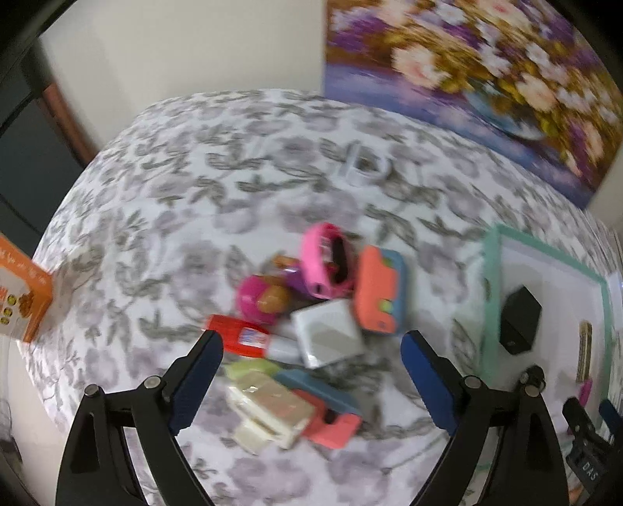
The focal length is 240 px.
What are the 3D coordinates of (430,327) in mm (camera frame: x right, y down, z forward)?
(101, 51, 180)

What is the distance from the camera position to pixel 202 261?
21.5 cm

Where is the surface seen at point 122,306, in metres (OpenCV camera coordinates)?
(-0.202, 0.042, 0.198)

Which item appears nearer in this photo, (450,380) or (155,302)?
(450,380)

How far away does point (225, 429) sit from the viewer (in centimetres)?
15.2

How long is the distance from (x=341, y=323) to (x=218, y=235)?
14.8cm

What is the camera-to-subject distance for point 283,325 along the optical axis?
0.617ft

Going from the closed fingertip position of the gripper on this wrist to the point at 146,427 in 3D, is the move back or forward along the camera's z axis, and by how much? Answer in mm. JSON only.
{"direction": "back", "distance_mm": 86}

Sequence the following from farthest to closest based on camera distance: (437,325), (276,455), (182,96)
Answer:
(182,96) > (437,325) > (276,455)

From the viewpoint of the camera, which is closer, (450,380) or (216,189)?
(450,380)

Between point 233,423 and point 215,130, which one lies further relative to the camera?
point 215,130

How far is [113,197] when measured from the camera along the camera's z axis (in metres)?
0.27

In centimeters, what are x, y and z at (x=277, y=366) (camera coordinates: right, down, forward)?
(-2.5, 7.3, 16.5)

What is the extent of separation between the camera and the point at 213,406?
161 millimetres

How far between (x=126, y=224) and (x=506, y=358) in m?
0.46

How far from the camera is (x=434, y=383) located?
0.243ft

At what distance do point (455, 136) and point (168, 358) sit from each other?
0.48 metres

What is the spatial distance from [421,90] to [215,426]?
19.24 inches

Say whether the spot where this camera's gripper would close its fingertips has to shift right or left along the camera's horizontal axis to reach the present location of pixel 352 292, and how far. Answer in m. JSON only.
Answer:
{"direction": "right", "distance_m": 0.033}

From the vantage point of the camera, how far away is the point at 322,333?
160mm

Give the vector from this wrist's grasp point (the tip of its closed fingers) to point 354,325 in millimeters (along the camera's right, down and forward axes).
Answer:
(31, 6, 32)

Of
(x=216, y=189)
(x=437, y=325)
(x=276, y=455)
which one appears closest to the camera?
(x=276, y=455)

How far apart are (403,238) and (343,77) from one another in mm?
294

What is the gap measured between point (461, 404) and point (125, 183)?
45.3 cm

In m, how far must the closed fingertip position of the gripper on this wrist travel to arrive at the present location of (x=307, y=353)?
0.04

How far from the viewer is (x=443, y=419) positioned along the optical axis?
62mm

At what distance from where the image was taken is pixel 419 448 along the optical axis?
0.14 m
